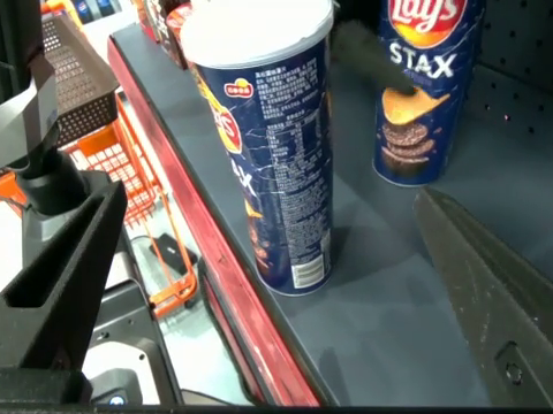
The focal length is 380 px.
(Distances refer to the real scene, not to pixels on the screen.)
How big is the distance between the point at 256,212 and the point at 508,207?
0.228 metres

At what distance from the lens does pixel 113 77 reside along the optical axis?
2.240ft

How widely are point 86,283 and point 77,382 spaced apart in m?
0.032

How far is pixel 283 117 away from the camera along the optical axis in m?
0.176

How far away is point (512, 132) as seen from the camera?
38.3 centimetres

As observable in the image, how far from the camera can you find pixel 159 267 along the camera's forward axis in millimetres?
1310

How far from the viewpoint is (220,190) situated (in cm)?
38.3

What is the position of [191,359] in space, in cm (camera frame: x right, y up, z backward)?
(-26.3, -47.3, -114.7)

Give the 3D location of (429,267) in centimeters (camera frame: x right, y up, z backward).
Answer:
(11.9, -4.7, -30.4)

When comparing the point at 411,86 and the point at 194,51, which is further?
the point at 411,86

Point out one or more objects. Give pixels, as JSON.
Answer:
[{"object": "orange cart", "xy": [135, 190]}]

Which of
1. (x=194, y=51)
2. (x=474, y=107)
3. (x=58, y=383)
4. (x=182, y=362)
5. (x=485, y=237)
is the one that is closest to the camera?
(x=58, y=383)

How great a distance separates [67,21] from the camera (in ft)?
2.891

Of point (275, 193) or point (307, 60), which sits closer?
point (307, 60)

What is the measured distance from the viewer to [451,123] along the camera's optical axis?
31.1 cm

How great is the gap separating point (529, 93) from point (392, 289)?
22.8cm

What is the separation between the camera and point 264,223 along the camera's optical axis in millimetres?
242

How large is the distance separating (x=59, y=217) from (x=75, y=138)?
0.231 metres
